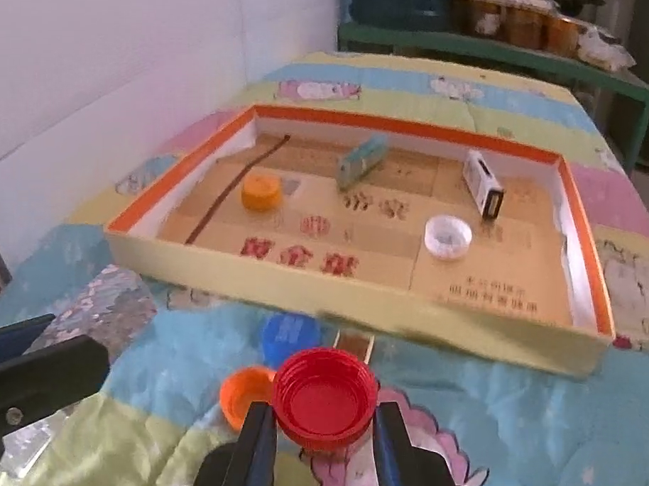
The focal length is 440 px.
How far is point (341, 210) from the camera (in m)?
0.30
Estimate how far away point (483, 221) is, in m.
0.30
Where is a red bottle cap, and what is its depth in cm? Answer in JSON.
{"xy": [325, 393], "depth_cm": 12.8}
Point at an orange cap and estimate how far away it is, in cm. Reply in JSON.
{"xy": [262, 194], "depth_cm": 29.9}
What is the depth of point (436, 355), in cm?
21.8
